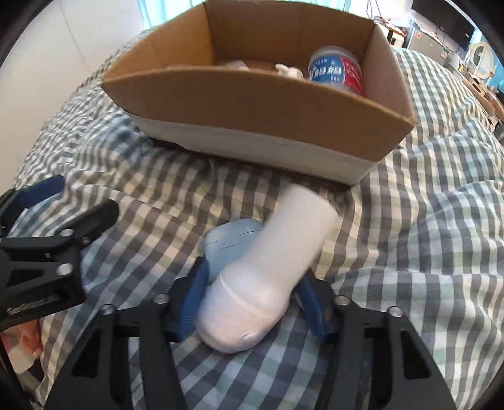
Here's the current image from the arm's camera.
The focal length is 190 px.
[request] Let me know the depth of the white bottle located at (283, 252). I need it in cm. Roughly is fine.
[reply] ~9 cm.
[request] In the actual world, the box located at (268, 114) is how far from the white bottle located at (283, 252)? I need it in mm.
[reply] ~75 mm.
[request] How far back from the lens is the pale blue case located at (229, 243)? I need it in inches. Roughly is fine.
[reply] ~5 in.
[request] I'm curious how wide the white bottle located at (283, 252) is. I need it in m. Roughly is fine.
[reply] ~0.03 m.
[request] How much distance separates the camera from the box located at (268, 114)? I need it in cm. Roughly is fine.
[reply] ~10 cm.
